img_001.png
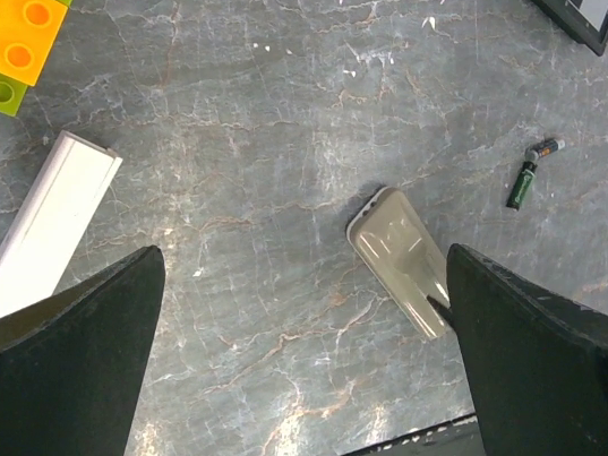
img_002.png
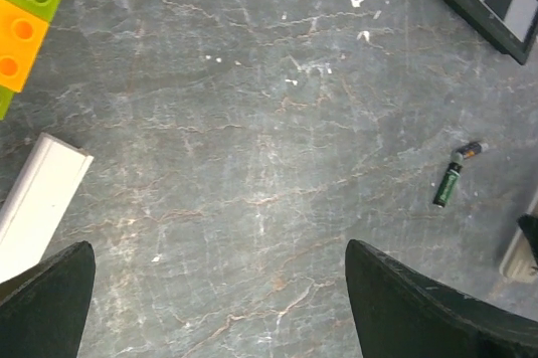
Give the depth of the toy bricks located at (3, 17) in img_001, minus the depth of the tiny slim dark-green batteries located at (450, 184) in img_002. -23.6 cm.
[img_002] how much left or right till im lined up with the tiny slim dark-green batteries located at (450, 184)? 21.2 cm to the right.
